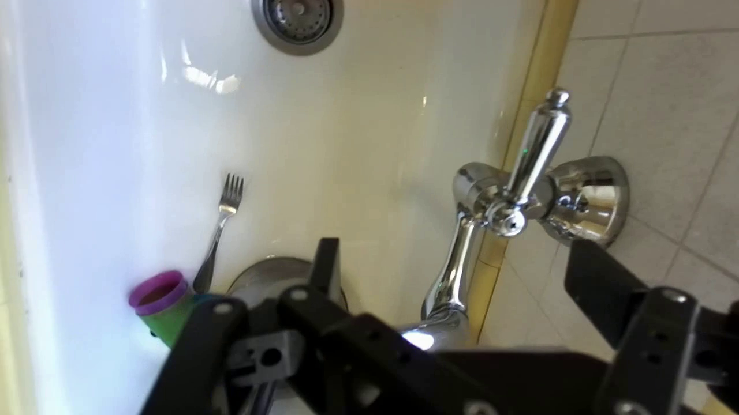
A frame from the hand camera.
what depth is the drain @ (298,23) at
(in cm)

about 56.2 centimeters

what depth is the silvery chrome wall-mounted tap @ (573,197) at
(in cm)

about 29.2 centimeters

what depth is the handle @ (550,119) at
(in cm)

about 21.5 centimeters

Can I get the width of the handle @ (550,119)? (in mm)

about 17 millimeters

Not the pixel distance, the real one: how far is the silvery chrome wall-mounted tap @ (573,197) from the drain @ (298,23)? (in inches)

about 17.0 inches

